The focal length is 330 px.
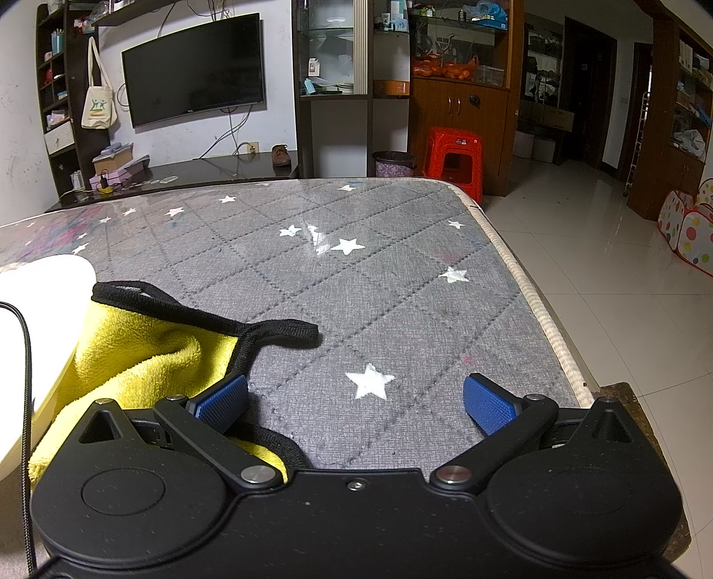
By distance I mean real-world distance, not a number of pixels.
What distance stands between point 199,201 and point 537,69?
14.071ft

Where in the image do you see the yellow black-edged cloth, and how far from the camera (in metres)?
(133, 352), 0.145 metres

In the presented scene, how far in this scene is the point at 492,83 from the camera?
176.0 cm

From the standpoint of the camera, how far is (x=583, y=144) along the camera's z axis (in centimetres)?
356.4

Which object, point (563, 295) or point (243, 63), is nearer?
point (563, 295)

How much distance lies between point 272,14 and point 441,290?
2.178 meters

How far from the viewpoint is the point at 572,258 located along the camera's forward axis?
5.328ft

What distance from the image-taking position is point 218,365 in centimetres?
16.2

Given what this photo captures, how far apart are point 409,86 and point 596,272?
5.008ft

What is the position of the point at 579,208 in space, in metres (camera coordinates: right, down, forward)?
(1.839, -0.704, 2.248)

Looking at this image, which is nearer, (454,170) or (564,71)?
(454,170)

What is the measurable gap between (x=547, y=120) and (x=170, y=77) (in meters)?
3.561

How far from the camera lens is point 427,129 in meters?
1.867

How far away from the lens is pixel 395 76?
1.666m

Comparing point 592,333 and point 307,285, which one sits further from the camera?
point 592,333

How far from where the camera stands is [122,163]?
5.961 ft

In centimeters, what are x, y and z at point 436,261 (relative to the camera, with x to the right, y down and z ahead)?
(5.8, -2.3, 24.0)

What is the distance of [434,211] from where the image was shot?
0.313 m
